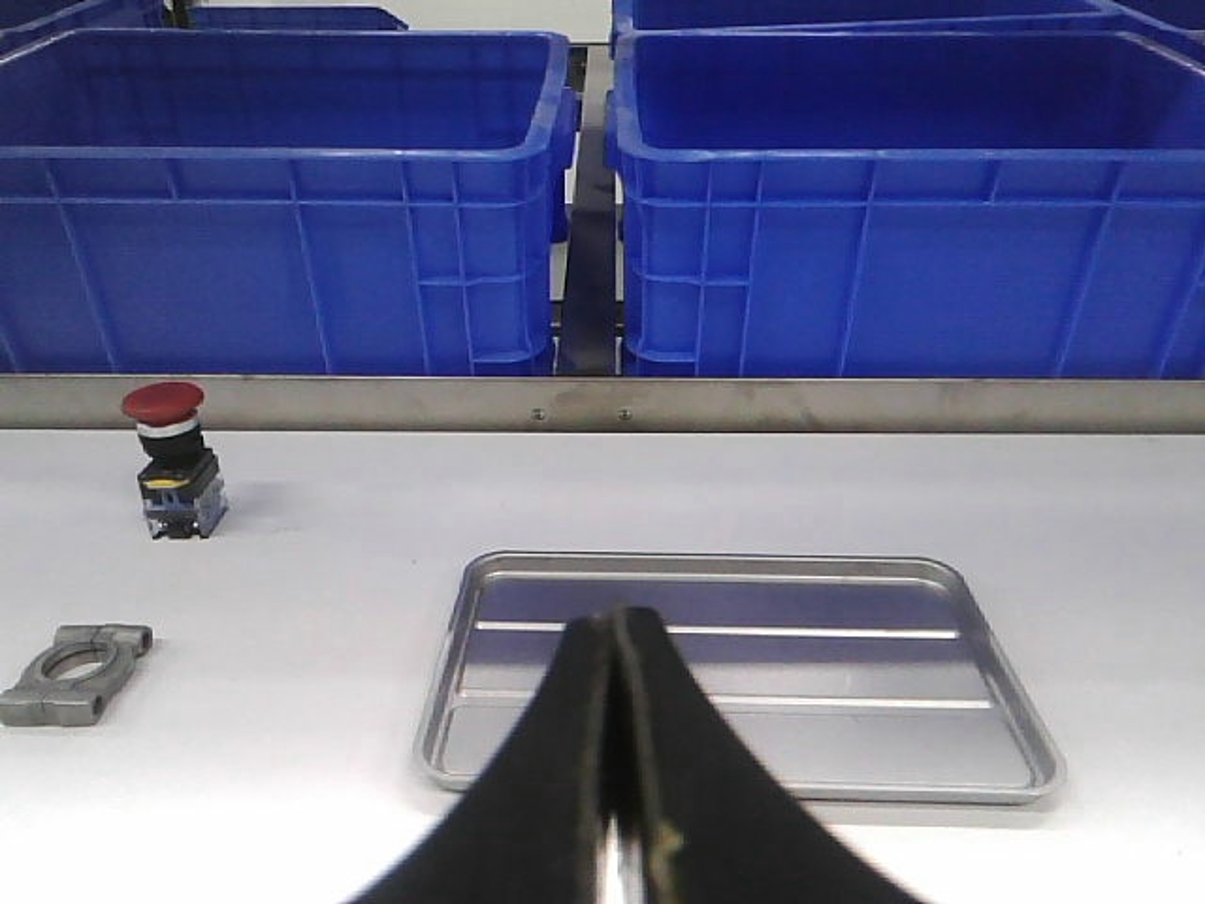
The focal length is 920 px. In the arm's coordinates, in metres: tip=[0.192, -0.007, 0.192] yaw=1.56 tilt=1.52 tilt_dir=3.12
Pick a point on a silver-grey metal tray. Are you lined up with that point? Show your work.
Silver-grey metal tray: at (744, 671)
Where the gripper would land if it went straight down: below the picture
Error right in the picture: about 0.059 m
Error up in the picture: about 0.226 m
Picture right, in the arm's axes = (cos(yaw), sin(yaw)) = (cos(1.56), sin(1.56)) = (0.011, 1.000)
Picture up, in the arm's axes = (-sin(yaw), cos(yaw)) = (-1.000, 0.011)
Move = error right * picture right + error up * picture up = 0.059 * (0.011, 1.000) + 0.226 * (-1.000, 0.011) = (-0.225, 0.061) m
Target = tip + move = (0.192, -0.007) + (-0.225, 0.061) = (-0.033, 0.054) m
Length of the move = sqrt((-0.225)^2 + 0.061^2) = 0.233 m
Lined up (within 0.02 m)? 0.233 >= 0.02, so no
